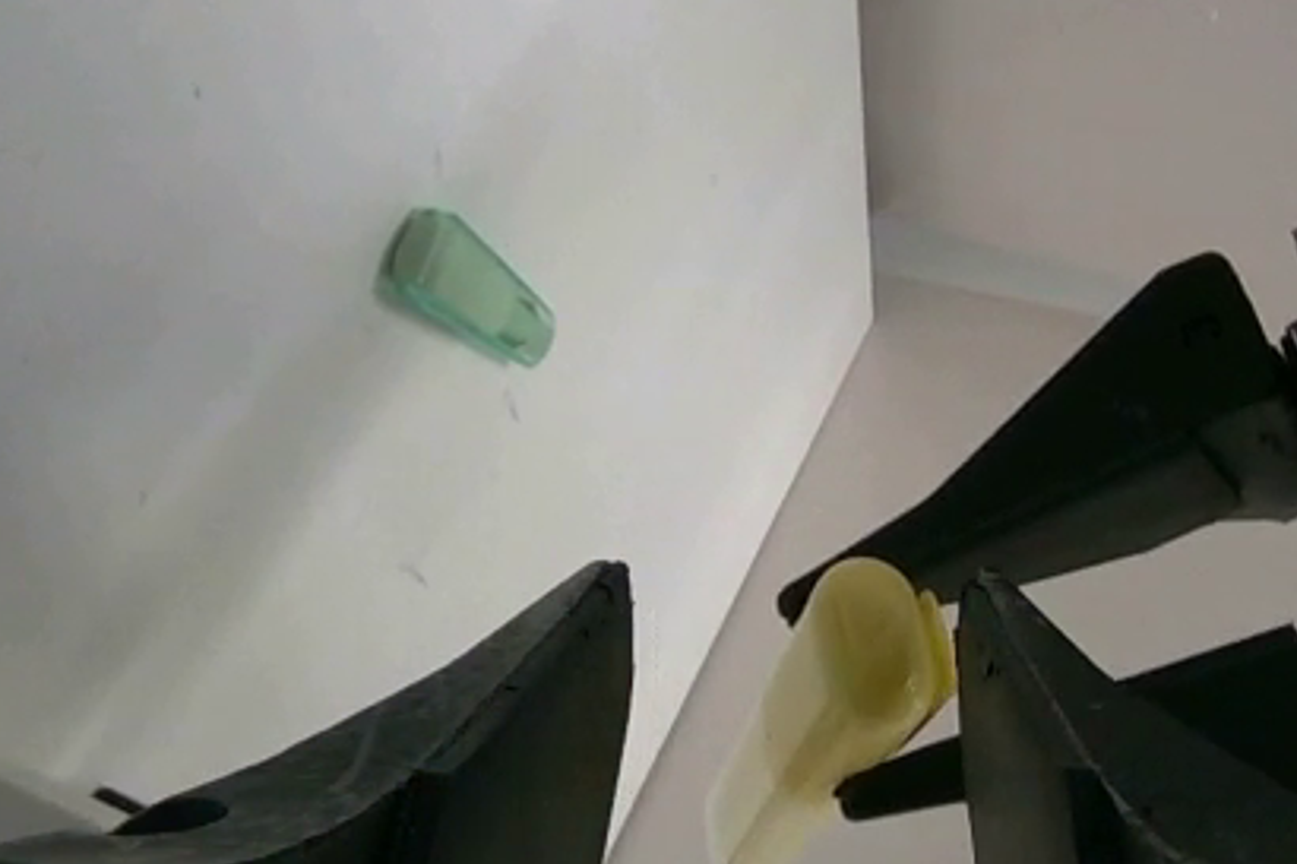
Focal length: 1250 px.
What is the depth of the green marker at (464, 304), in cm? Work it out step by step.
Actual size ≈ 2.9 cm
Edge pixels: (448, 337), (492, 249)
Apparent size = √((492 - 448)² + (337 - 249)²) = 98 px
Distance = focal length × actual size / apparent size = 1250 × 2.9 / 98 = 37.0 cm
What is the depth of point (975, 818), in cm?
12.7
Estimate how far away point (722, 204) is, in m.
0.540
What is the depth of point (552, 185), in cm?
40.3
